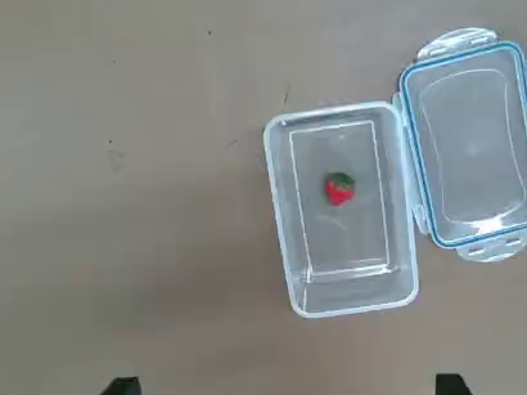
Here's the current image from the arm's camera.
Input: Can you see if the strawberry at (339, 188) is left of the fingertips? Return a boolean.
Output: False
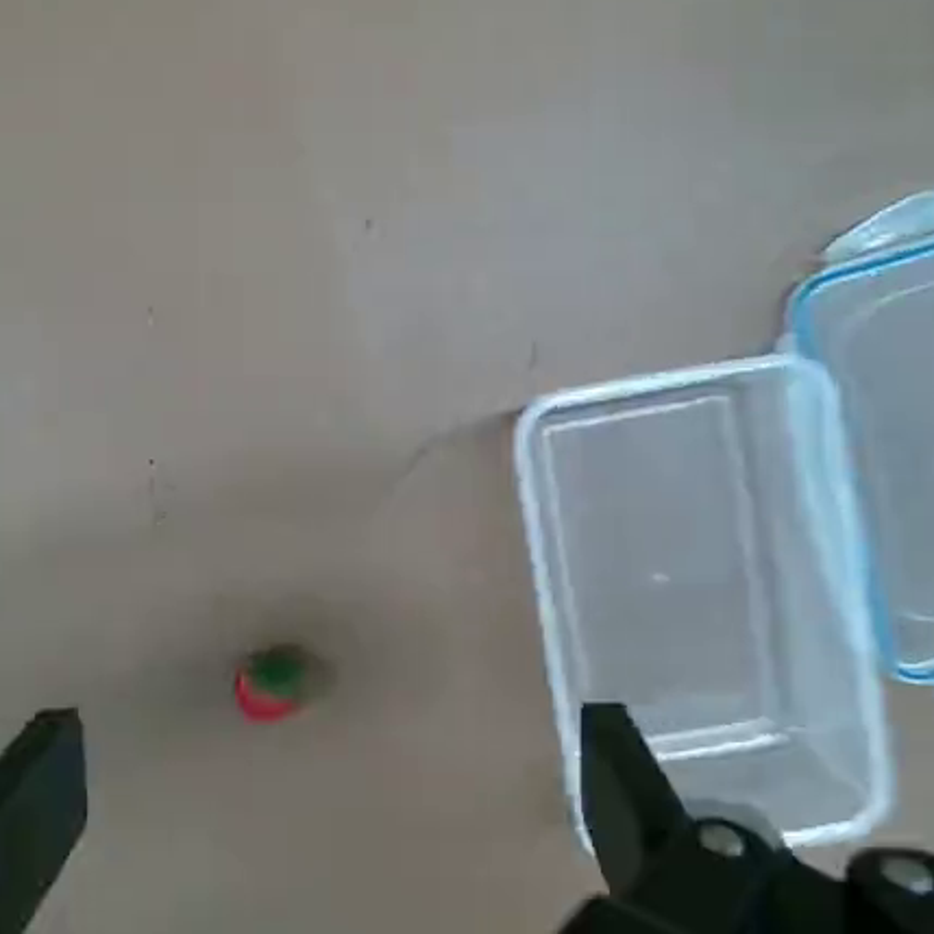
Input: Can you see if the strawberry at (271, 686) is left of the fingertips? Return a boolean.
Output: True
